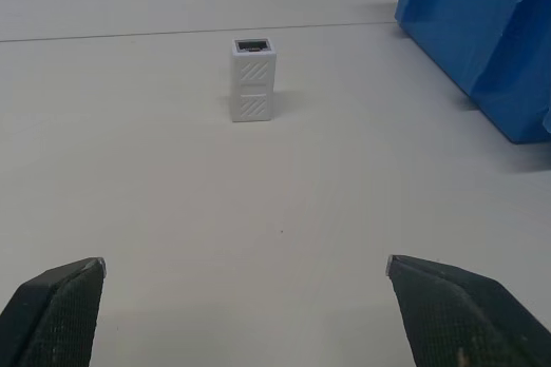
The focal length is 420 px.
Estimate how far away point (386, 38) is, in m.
0.280
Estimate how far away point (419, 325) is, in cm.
8.6
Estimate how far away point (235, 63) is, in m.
0.190
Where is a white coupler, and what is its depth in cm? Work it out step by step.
Location: (254, 80)
Endpoints: (251, 122), (253, 40)
Size in pixels = sqrt((253 - 251)^2 + (122 - 40)^2) = 82 px
Physical size ≈ 3.9 cm
Distance from the camera = focal length * physical size / size in pixels = 420 * 3.9 / 82 = 20.0 cm
